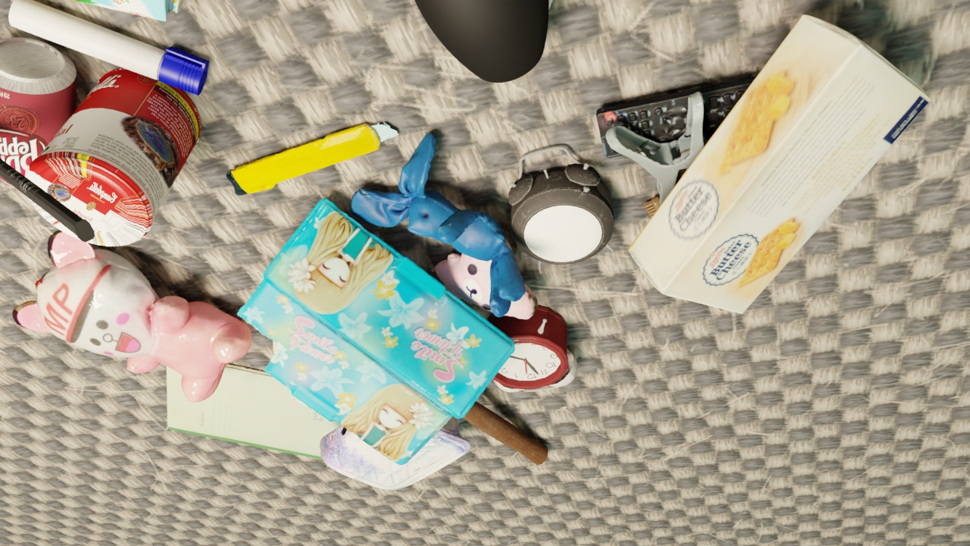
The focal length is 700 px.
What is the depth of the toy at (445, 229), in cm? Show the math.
Endpoints: (401, 170), (522, 317)
Real size ≈ 16.3 cm
Size in the image = √((522 − 401)² + (317 − 170)²) = 190 px
Depth = focal length × real size / size in the image = 700 × 16.3 / 190 = 60.1 cm
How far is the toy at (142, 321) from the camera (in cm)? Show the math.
Endpoints: (41, 277), (236, 360)
Real size ≈ 21.8 cm
Size in the image = √((236 − 41)² + (360 − 277)²) = 212 px
Depth = focal length × real size / size in the image = 700 × 21.8 / 212 = 72.0 cm
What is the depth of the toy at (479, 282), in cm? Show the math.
Endpoints: (437, 264), (534, 312)
Real size ≈ 10.4 cm
Size in the image = √((534 − 437)² + (312 − 264)²) = 108 px
Depth = focal length × real size / size in the image = 700 × 10.4 / 108 = 67.4 cm
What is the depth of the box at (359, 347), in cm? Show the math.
Endpoints: (268, 265), (467, 414)
Real size ≈ 23.3 cm
Size in the image = √((467 − 268)² + (414 − 265)²) = 249 px
Depth = focal length × real size / size in the image = 700 × 23.3 / 249 = 65.5 cm
